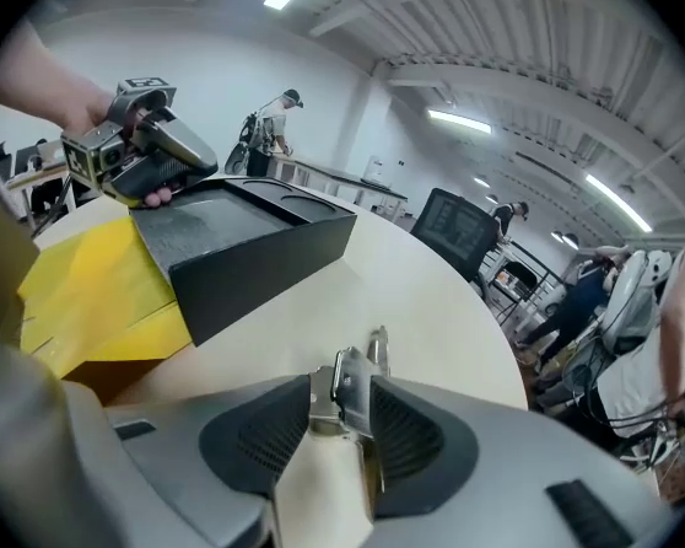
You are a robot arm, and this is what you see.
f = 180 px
**What's the distance from my viewpoint to the spot at pixel x=323, y=143 in millimeters?**
2754 mm

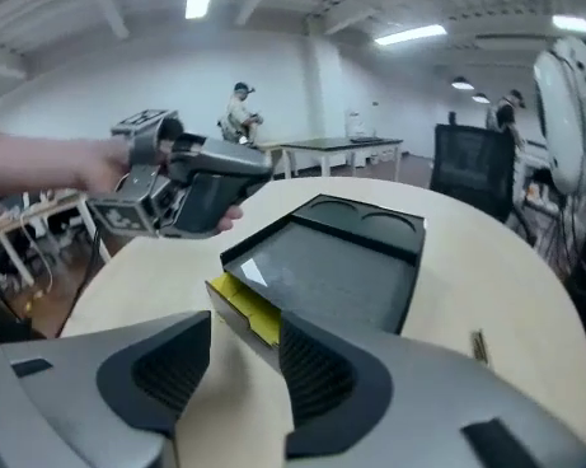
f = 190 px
**What's the distance from my viewpoint to the spot at pixel x=102, y=68 in millimeters?**
1170 mm

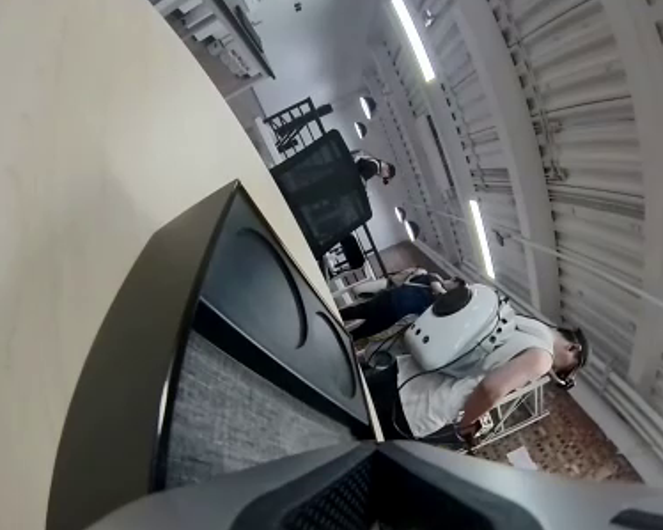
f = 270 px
**What's the distance from my viewpoint to the spot at pixel x=557, y=296 in millimeters?**
2755 mm

